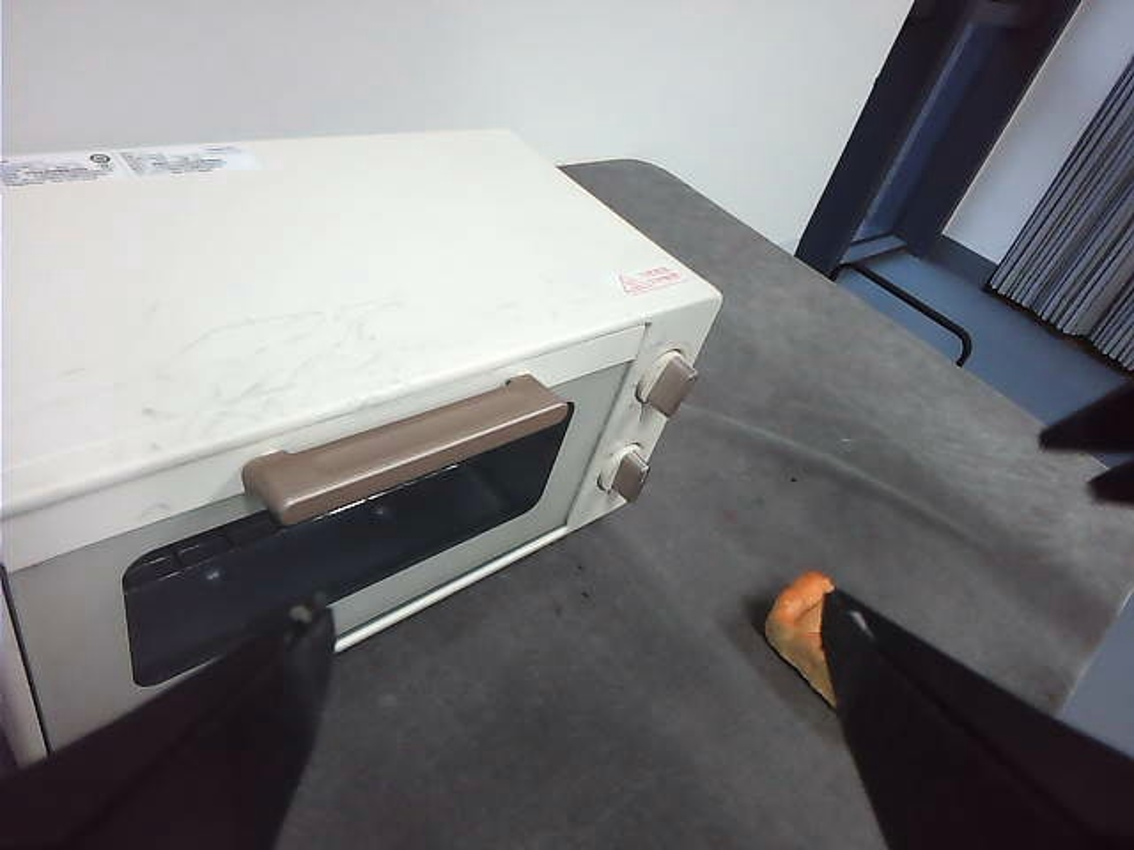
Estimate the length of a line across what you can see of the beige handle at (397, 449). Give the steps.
Real size ≈ 13.2 cm
Endpoints: (258, 496), (558, 396)
Size in pixels = √((558 - 258)² + (496 - 396)²) = 316 px
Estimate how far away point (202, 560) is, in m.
0.302
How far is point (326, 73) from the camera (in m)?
0.747
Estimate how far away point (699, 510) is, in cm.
62.7
